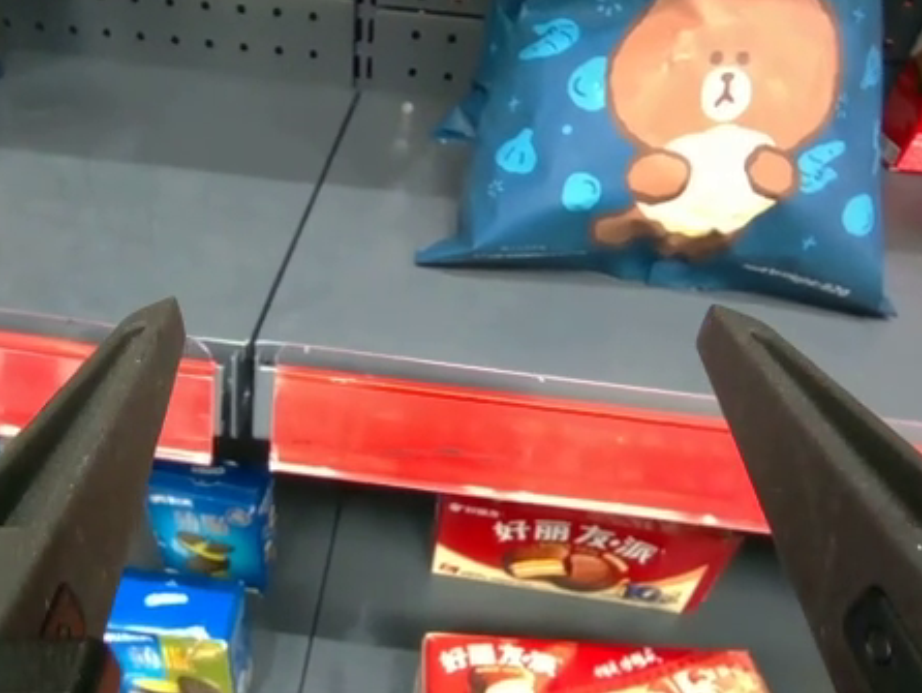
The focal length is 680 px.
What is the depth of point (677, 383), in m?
0.26
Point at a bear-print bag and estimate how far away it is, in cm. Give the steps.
Pixel: (674, 160)
Edges: (474, 143), (877, 143)
Size in the image = 877 - 474 = 403 px
Physical size ≈ 16.5 cm
Distance from the camera = focal length · physical size / size in the image = 680 · 16.5 / 403 = 27.8 cm
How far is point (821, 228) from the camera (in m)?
0.28
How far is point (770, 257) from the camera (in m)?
0.29
